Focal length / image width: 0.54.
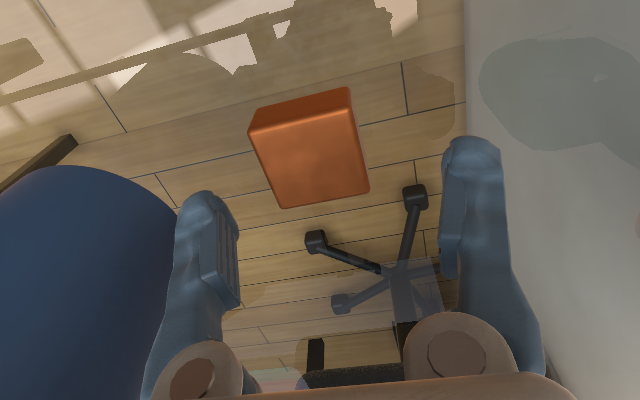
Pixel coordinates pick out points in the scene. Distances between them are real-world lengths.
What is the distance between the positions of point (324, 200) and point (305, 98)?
35 mm

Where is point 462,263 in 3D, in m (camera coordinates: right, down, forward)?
(0.031, 0.014, 0.078)

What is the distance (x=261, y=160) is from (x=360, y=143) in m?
0.03

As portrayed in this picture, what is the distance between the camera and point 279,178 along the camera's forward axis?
0.395ft

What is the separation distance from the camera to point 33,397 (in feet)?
0.28

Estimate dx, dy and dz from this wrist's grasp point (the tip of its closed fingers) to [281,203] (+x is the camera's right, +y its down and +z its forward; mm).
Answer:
(-18, 5, 4)

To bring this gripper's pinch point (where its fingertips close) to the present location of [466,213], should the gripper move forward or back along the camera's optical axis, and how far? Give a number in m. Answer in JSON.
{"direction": "back", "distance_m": 0.036}

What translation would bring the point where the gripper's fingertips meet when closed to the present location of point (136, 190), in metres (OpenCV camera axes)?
(-0.077, 0.000, 0.019)

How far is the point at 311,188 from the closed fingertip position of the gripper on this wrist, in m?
0.007

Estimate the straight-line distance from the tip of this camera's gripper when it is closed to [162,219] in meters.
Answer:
0.07

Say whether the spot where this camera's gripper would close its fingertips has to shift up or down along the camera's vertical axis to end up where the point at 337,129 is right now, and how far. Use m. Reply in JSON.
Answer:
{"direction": "up", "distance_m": 0.018}

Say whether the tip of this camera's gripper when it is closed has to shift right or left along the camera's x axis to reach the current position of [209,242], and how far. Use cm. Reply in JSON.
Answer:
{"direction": "left", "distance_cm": 3.7}

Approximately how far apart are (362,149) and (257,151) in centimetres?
3.5

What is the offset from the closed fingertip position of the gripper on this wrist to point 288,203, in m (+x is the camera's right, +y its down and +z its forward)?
(-0.015, 0.005, 0.004)

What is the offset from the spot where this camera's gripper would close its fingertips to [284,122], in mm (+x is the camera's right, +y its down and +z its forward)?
(-15, -20, -15)

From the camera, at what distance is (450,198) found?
0.301ft

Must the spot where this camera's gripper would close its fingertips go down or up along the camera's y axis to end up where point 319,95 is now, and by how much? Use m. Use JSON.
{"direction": "up", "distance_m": 0.031}

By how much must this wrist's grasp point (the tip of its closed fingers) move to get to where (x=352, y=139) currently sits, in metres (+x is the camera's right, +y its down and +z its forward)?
(0.006, -0.015, -0.013)

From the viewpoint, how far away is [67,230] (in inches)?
4.53

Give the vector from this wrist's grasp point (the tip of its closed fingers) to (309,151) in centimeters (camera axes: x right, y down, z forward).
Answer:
(-0.7, -1.2, -1.0)
